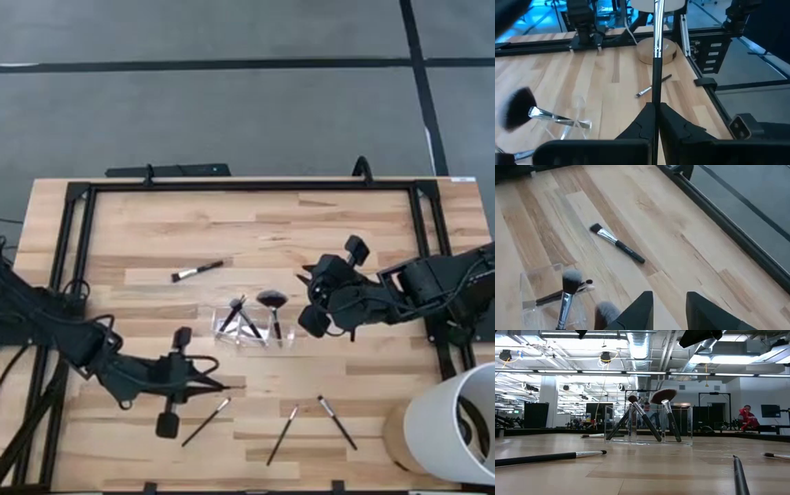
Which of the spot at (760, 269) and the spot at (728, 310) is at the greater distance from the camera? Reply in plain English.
The spot at (760, 269) is farther.
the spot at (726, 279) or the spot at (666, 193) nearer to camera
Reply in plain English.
The spot at (726, 279) is nearer.
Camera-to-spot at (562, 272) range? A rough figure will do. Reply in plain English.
Somewhere near 39 cm.
